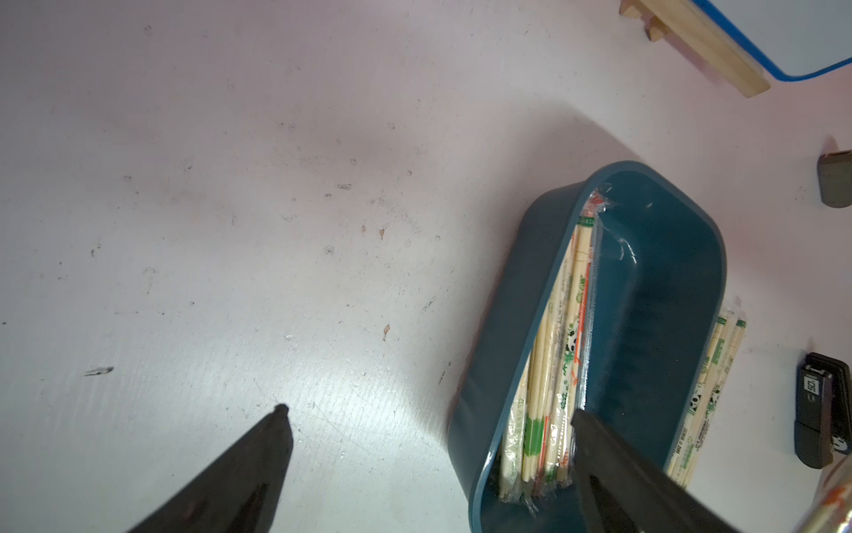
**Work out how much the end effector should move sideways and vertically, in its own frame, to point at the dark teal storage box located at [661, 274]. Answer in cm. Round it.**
21 cm right; 4 cm down

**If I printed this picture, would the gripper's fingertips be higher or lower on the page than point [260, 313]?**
lower

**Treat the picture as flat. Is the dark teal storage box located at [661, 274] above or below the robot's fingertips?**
above

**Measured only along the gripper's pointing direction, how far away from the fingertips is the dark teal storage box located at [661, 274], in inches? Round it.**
7 in

